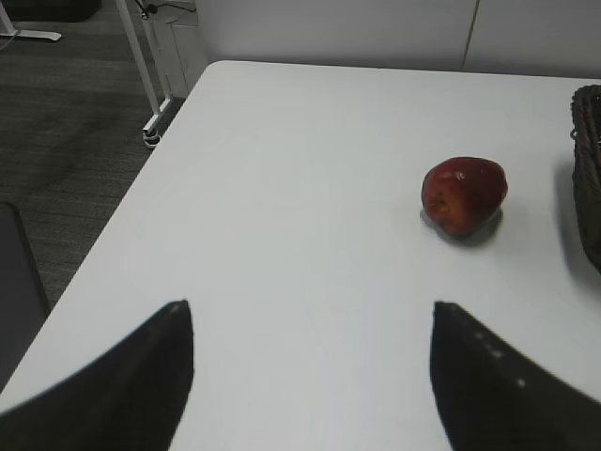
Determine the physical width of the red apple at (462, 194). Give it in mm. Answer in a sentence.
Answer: From the image, the width of the red apple at (462, 194) is estimated at 74mm.
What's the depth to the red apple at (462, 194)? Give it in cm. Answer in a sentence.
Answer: Looking through the camera, the red apple at (462, 194) is about 42.6cm away.
